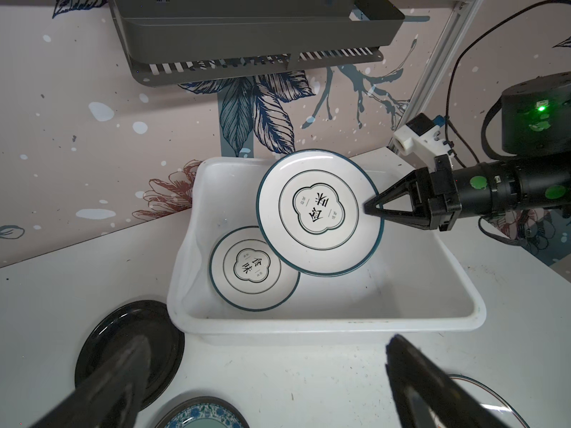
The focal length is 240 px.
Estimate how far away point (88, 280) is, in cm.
45.0
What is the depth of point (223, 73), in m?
0.31
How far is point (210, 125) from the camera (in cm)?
50.9
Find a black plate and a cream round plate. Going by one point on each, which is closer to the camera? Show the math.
Black plate: pixel (141, 317), depth ~ 40.3 cm
Cream round plate: pixel (253, 280), depth ~ 47.3 cm
Depths: 40.3 < 47.3
Closer to the camera: black plate
